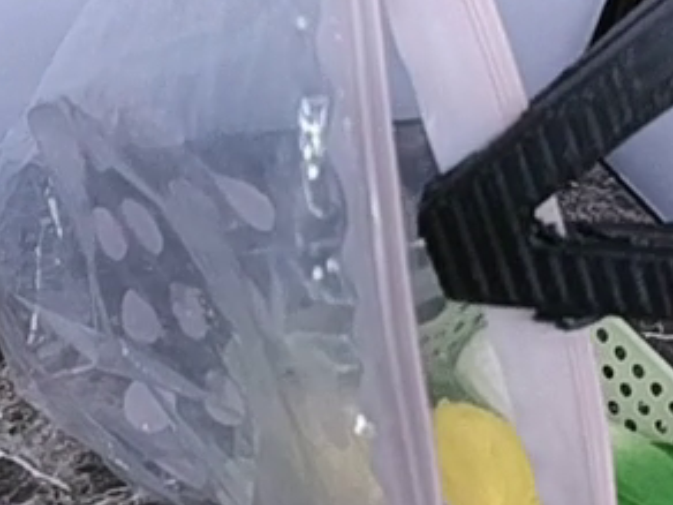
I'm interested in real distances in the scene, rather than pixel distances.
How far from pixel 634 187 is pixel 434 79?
72.2cm

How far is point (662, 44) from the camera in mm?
90

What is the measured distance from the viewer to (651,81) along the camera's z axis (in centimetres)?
9.3

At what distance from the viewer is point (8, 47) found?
52.7 centimetres

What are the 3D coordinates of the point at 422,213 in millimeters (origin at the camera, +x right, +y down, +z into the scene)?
(12, -5, 108)

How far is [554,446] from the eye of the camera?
0.113m

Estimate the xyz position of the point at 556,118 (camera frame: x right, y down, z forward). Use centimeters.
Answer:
(2.9, -1.8, 10.0)

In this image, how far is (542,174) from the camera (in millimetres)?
102

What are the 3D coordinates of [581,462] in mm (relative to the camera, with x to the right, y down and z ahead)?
(36, 31, 110)

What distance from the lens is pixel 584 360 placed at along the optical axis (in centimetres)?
11.0

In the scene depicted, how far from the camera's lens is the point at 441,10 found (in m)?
0.103

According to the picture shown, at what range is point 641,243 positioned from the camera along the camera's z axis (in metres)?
0.105

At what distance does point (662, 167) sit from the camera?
72.9cm
